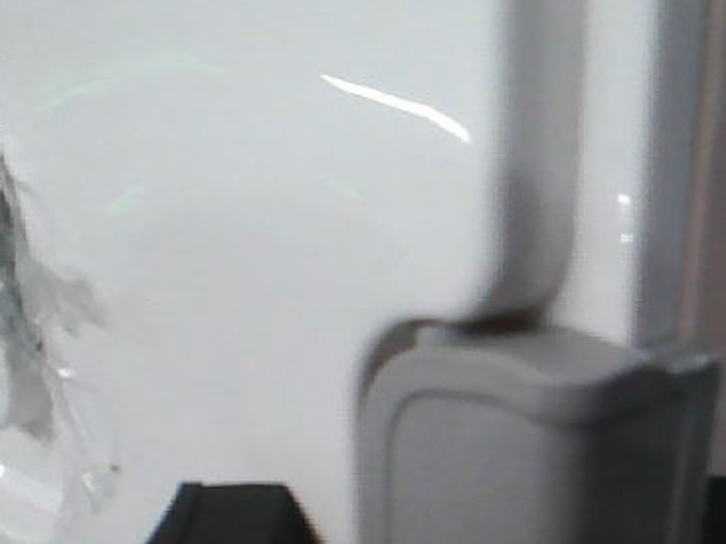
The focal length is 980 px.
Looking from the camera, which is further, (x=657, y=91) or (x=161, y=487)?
(x=161, y=487)

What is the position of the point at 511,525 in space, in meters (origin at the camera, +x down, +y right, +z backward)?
(0.022, 0.013, -0.083)

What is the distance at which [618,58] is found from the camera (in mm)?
79

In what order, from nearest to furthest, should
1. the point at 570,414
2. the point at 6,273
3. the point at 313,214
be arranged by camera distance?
the point at 570,414, the point at 313,214, the point at 6,273

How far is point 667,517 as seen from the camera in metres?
0.083

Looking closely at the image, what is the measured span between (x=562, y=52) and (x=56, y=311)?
0.305 ft

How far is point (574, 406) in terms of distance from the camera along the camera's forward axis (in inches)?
2.99

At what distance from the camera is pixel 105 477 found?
0.505 ft

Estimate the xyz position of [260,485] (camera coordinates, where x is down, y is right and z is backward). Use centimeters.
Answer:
(2.3, -1.1, -10.5)

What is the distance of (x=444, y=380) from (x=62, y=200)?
0.226ft

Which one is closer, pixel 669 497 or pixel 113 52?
pixel 669 497

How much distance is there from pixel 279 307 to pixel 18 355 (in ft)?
0.219

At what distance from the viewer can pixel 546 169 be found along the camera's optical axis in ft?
0.270

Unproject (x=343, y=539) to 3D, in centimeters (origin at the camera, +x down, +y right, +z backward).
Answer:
(2.8, -0.2, -10.5)

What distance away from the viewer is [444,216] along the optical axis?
8.6cm

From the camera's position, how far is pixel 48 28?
0.401 ft

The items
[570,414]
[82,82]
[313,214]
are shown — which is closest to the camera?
[570,414]

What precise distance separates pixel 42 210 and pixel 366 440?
2.60 inches

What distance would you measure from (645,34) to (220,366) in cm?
6.5

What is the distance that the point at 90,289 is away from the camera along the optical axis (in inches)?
5.39

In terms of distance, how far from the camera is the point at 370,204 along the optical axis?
9.2cm
